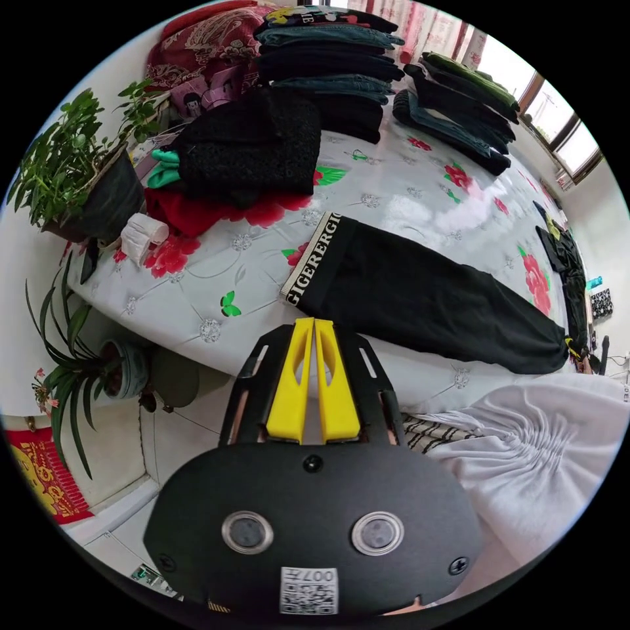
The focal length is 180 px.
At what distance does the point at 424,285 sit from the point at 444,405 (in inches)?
8.16

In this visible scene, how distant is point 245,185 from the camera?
23.3 cm

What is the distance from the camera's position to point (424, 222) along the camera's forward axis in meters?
0.31

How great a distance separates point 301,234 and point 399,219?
19.7 centimetres

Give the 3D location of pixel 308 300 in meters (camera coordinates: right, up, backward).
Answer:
(-0.011, 0.026, -0.251)

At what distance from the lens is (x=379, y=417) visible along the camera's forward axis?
2.50 inches

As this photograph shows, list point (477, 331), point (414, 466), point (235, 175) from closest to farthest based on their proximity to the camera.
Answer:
1. point (414, 466)
2. point (235, 175)
3. point (477, 331)

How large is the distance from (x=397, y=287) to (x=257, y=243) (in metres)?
0.24

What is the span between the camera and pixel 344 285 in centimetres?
26.0

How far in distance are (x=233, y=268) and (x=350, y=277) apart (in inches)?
7.25

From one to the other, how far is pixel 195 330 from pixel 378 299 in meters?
0.28

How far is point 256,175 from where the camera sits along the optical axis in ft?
0.76

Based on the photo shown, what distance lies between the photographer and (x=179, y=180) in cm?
24.6

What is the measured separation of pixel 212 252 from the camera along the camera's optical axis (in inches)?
11.11

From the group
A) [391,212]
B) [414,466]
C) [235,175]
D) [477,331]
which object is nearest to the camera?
[414,466]

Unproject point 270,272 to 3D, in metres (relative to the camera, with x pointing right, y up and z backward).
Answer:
(-0.070, 0.072, -0.275)

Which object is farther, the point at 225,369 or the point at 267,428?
the point at 225,369

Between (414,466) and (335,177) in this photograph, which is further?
(335,177)

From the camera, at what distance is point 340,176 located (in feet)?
1.06

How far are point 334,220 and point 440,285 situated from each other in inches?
8.32

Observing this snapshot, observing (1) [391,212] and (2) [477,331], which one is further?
(1) [391,212]

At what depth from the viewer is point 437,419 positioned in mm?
222

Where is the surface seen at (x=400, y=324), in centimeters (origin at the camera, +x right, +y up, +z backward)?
(12.4, -0.7, -25.4)
